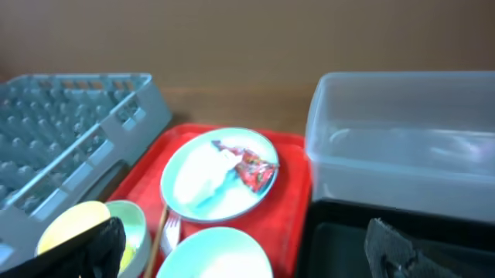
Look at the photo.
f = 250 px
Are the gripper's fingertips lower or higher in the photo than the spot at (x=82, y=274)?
In the photo, the gripper's fingertips appear higher than the spot at (x=82, y=274).
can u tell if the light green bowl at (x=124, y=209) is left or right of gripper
Should be left.
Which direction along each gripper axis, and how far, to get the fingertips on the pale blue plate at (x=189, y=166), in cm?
In the gripper frame, the offset from the fingertips to the pale blue plate at (x=189, y=166) is 9.5 cm to the left, 14.9 cm down and 29.5 cm forward.
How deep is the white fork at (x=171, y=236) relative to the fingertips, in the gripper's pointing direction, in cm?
17.5 cm.
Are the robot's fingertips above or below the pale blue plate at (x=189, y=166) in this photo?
The robot's fingertips appear below the pale blue plate at (x=189, y=166) in the photo.
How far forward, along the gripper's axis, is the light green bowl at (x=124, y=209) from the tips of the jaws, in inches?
The light green bowl at (x=124, y=209): 7.8 in.
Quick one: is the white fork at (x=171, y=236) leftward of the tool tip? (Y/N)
Y
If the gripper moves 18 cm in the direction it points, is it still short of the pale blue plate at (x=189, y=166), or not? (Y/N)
Y
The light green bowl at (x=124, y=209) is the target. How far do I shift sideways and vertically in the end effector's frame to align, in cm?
Go 16.6 cm to the left and 16.0 cm down.
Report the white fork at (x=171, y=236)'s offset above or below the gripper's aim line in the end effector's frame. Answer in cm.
The TCP, moving up or down in the end effector's frame to center on the white fork at (x=171, y=236), needs to go 18.6 cm down.
